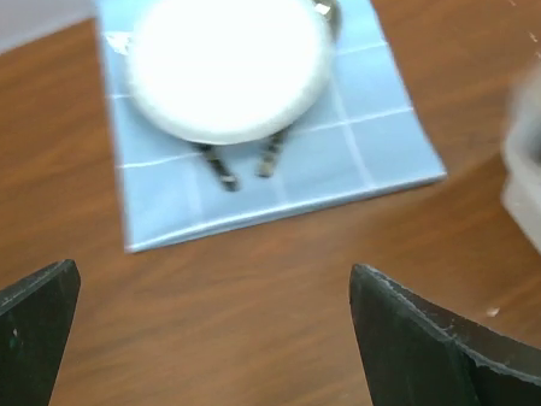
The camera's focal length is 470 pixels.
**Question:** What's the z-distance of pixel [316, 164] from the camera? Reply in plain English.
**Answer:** In this image, the depth of pixel [316, 164] is roughly 467 mm.

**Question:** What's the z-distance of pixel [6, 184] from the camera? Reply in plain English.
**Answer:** In this image, the depth of pixel [6, 184] is roughly 461 mm.

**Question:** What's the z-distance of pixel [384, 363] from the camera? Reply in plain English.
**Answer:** In this image, the depth of pixel [384, 363] is roughly 115 mm.

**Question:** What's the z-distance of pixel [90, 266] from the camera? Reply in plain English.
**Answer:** In this image, the depth of pixel [90, 266] is roughly 435 mm.

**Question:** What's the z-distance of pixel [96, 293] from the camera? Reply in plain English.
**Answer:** In this image, the depth of pixel [96, 293] is roughly 427 mm.

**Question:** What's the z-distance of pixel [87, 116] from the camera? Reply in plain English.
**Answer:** In this image, the depth of pixel [87, 116] is roughly 487 mm.

